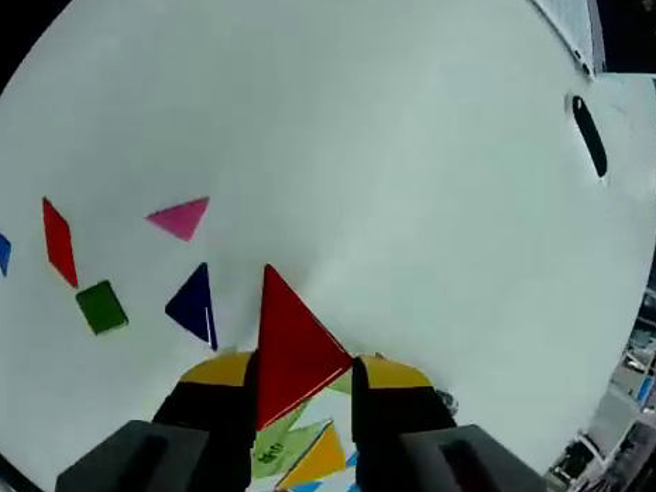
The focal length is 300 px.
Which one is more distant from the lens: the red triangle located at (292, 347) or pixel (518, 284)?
Pixel (518, 284).
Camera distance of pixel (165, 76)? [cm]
13.9 centimetres.
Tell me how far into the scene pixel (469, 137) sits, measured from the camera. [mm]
202 millimetres.
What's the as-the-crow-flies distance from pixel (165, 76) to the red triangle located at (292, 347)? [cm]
16.8 centimetres.
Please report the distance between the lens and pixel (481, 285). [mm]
226 millimetres.
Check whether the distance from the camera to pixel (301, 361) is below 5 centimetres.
No.
